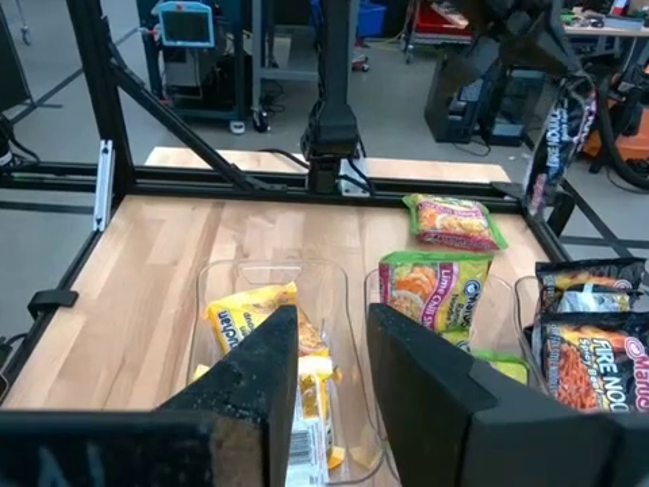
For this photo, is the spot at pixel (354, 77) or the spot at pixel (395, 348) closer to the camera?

The spot at pixel (395, 348).

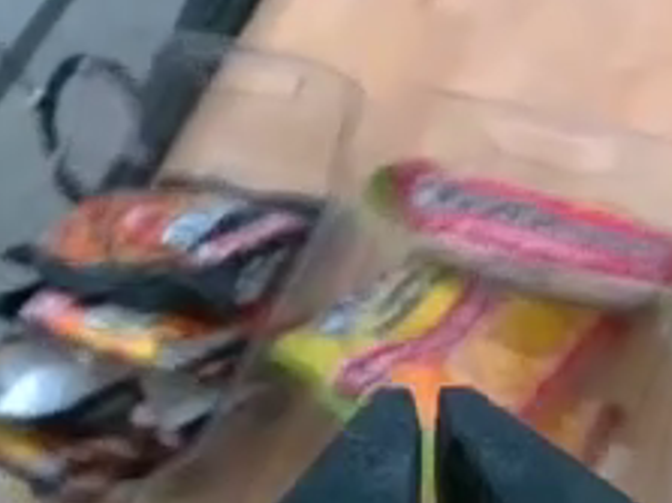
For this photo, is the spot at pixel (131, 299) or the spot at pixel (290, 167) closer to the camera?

The spot at pixel (131, 299).

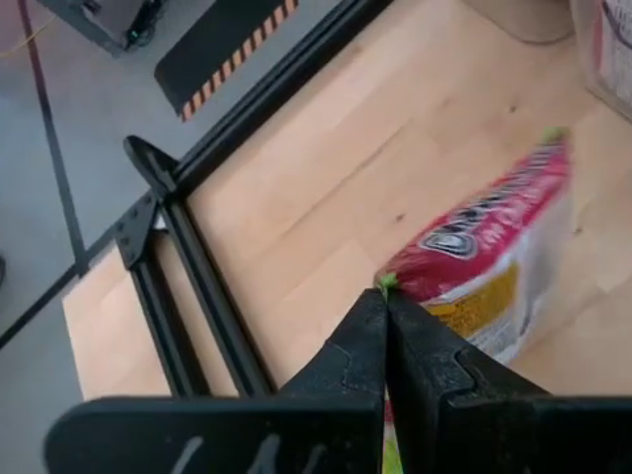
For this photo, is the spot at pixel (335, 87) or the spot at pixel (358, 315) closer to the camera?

The spot at pixel (358, 315).

